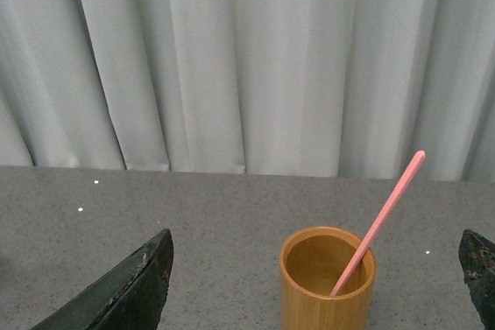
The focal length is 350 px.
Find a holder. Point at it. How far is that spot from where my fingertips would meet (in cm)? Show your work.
Where the fingertips would meet: pixel (308, 238), depth ~ 10.0 cm
Holder: pixel (326, 307), depth ~ 27.1 cm
Ahead = object depth - fingertip depth = 27.1 - 10.0 = 17.1 cm
Right of the fingertips ~ 2.8 cm
Down from the fingertips ~ 9.3 cm
Straight-line distance = sqrt(ahead**2 + right**2 + down**2) = sqrt(17.1**2 + 2.8**2 + 9.3**2) = 19.7 cm
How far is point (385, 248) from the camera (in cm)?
47.9
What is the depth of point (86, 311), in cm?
6.8
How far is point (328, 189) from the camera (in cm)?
59.6
